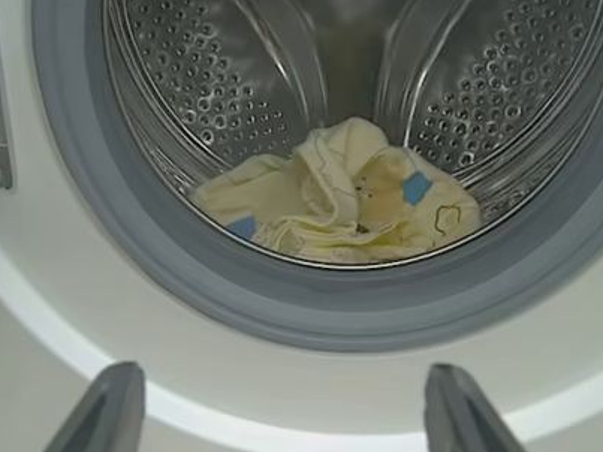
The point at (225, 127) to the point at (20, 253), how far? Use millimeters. Looks like 256 millimeters.
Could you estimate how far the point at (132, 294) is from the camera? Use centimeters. The camera is 43.5 centimeters from the point at (132, 294).
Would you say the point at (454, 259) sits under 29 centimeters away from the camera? no
